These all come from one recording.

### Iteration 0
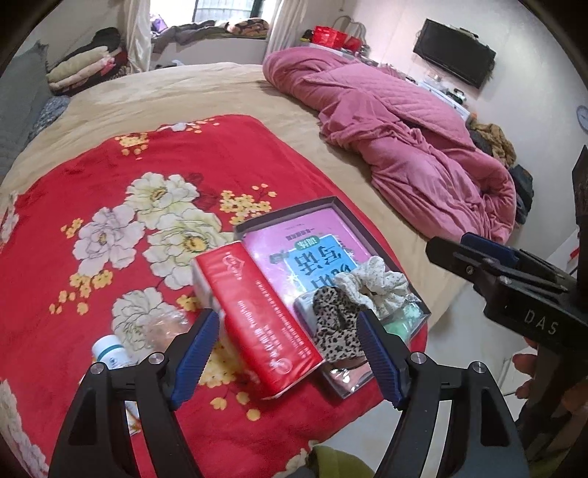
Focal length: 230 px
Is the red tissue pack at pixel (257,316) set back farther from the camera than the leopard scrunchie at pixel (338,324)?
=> no
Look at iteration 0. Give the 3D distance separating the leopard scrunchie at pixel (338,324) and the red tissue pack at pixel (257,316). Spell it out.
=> four inches

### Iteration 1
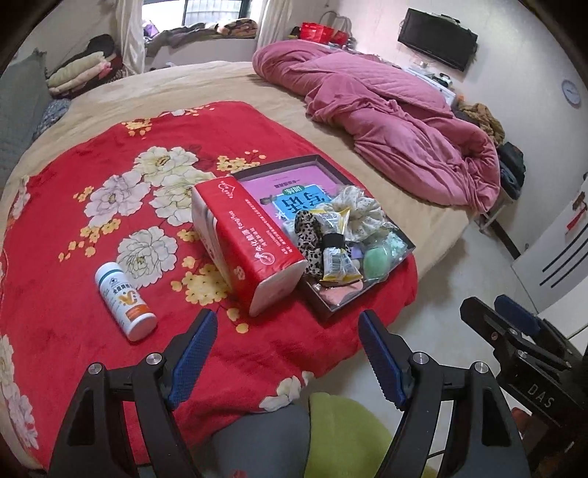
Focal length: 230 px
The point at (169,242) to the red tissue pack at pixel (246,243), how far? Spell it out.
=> six inches
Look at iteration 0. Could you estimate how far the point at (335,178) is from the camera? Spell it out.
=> twenty-two inches
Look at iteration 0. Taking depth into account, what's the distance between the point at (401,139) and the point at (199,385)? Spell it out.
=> twenty-seven inches
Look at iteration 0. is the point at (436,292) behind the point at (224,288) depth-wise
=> yes
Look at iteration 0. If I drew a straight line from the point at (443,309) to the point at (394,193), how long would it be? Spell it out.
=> twelve inches
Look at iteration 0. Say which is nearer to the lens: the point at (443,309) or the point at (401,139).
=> the point at (443,309)
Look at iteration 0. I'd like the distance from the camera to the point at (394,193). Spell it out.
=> twenty inches
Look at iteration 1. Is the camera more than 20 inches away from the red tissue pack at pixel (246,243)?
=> no
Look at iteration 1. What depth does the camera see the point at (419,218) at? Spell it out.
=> twenty inches
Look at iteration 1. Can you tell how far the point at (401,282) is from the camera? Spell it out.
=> fifteen inches
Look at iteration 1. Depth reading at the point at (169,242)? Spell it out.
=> thirteen inches
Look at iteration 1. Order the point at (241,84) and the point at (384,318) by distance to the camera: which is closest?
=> the point at (384,318)
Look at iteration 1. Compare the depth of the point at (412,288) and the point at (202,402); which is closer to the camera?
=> the point at (202,402)
